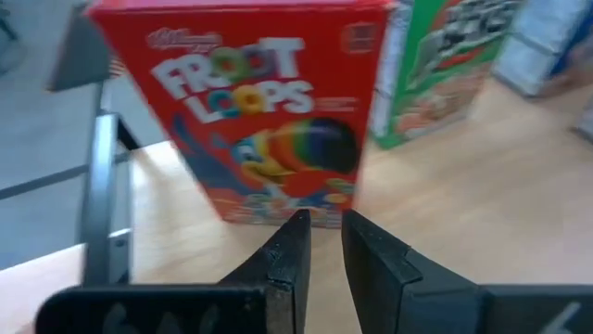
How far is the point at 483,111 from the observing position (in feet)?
0.685

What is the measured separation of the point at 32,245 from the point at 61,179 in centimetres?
35.5

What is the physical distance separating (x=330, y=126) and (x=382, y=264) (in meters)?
0.047

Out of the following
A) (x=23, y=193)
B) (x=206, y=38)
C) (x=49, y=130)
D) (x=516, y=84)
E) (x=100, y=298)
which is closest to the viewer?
(x=100, y=298)

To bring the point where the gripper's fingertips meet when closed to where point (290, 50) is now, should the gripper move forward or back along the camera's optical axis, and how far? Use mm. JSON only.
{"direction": "back", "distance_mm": 34}

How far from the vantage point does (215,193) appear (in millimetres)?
142

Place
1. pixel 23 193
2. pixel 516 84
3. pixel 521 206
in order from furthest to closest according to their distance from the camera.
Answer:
pixel 23 193
pixel 516 84
pixel 521 206

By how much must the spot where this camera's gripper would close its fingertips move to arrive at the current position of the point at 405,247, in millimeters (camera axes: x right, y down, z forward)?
(17, 0, -34)

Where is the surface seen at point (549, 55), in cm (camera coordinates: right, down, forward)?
(15.8, -7.2, 18.7)

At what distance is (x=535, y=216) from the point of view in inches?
6.23

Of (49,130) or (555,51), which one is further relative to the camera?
(49,130)

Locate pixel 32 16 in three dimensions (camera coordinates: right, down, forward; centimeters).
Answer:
(-249.8, -144.0, 279.5)

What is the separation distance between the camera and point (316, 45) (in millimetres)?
74

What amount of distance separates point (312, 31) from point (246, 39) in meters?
0.017

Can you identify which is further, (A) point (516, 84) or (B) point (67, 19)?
(B) point (67, 19)

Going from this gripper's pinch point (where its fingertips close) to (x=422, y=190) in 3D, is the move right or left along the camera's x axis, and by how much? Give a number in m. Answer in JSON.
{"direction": "right", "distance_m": 0.061}

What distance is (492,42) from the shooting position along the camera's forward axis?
15.7 centimetres

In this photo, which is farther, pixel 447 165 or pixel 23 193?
pixel 23 193

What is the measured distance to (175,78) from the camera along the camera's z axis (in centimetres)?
8.6

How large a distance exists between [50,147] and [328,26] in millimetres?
2114

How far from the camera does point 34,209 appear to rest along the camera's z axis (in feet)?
4.587

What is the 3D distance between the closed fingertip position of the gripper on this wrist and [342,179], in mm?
21

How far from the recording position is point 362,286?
0.264ft

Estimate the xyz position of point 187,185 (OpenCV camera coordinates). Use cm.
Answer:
(-7.0, 1.0, 18.9)

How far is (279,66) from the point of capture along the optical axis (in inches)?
3.13

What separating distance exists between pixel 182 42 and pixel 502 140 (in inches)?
7.81
